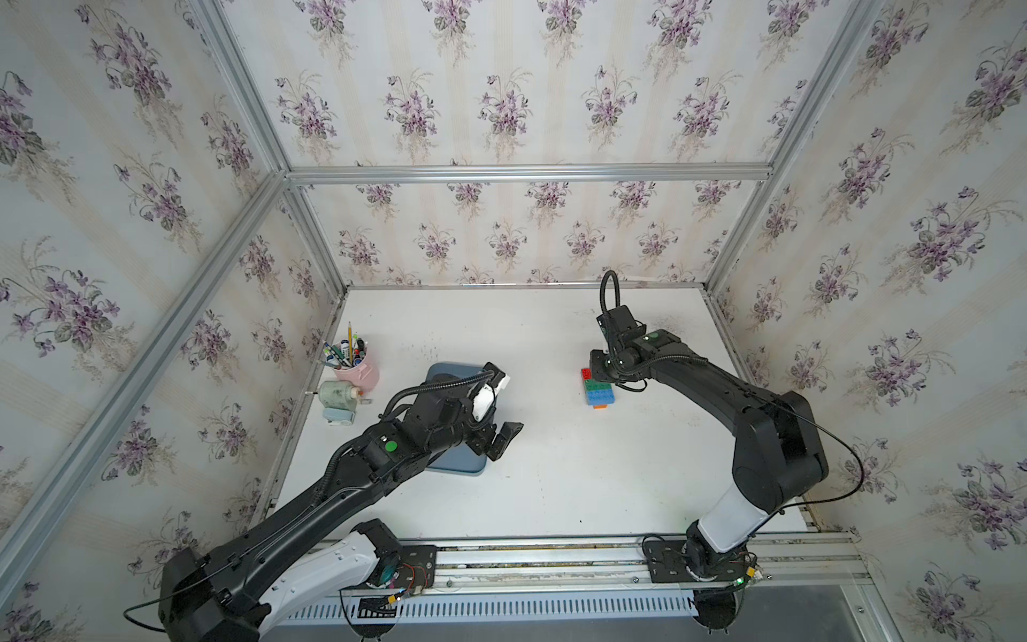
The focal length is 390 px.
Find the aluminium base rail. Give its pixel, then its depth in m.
(572, 580), 0.740 m
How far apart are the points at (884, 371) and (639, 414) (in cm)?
46.8
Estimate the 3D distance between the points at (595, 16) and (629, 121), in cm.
22.3
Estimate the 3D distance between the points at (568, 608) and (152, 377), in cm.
78.4
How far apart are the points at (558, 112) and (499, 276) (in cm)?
50.7
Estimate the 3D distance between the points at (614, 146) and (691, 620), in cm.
100.5
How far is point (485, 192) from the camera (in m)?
1.05
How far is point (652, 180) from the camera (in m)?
1.03
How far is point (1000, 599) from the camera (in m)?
0.55
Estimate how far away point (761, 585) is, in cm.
72.2
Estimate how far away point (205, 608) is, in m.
0.38
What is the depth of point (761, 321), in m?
1.06
